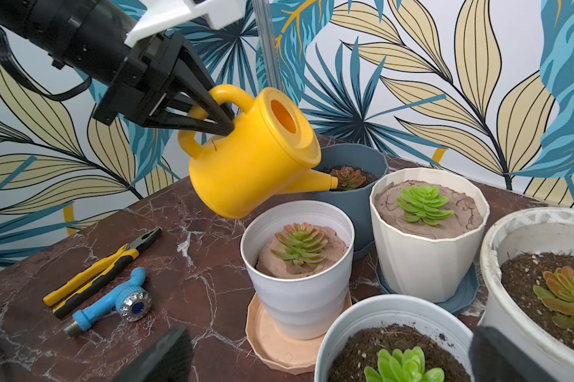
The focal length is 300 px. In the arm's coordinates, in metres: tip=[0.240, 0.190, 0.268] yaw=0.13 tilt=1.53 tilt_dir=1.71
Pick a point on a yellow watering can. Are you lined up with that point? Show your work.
Yellow watering can: at (258, 163)
Where the gripper would land if it went straight down: below the picture
Gap right in the picture ~ -0.079 m
Gap up in the picture ~ 0.207 m
Picture right, in the arm's axes = (cos(yaw), sin(yaw)) = (cos(0.13), sin(0.13)) = (0.992, 0.130)
Picture up, in the arm's axes = (-sin(yaw), cos(yaw)) = (-0.130, 0.992)
Move = gap right * picture right + gap up * picture up = -0.079 * (0.992, 0.130) + 0.207 * (-0.130, 0.992) = (-0.105, 0.195) m
New position = tip + move = (0.240, 0.190) + (-0.105, 0.195) = (0.135, 0.385) m
Distance to move = sqrt((-0.105)**2 + 0.195**2) = 0.221 m
Lined up (within 0.02 m)? 0.221 >= 0.02, so no
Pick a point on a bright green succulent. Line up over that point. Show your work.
Bright green succulent: at (422, 202)
Where the gripper would land if it went straight down: below the picture
Gap right in the picture ~ 0.098 m
Gap up in the picture ~ 0.238 m
Picture right, in the arm's axes = (cos(yaw), sin(yaw)) = (cos(0.13), sin(0.13)) = (0.992, 0.130)
Picture up, in the arm's axes = (-sin(yaw), cos(yaw)) = (-0.130, 0.992)
Move = gap right * picture right + gap up * picture up = 0.098 * (0.992, 0.130) + 0.238 * (-0.130, 0.992) = (0.066, 0.249) m
New position = tip + move = (0.240, 0.190) + (0.066, 0.249) = (0.306, 0.439) m
Distance to move = sqrt(0.066**2 + 0.249**2) = 0.258 m
Already lined up (within 0.02 m)? 0.258 >= 0.02, so no
